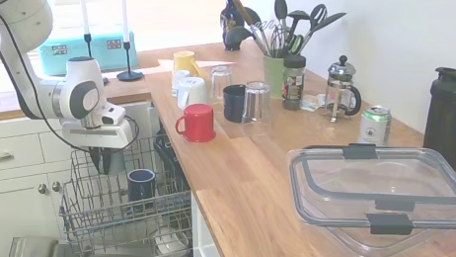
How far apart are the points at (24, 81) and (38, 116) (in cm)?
9.4
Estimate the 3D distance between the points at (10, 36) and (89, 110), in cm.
25.5
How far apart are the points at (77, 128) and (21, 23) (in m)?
0.41
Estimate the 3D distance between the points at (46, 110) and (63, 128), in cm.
17.7
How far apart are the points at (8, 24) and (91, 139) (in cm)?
43.1
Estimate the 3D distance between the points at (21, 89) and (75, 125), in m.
0.20
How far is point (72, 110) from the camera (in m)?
0.90
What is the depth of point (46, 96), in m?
0.90
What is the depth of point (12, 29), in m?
0.73
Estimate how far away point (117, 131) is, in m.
1.03
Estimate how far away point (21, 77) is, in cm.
87.6
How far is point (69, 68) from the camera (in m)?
0.94
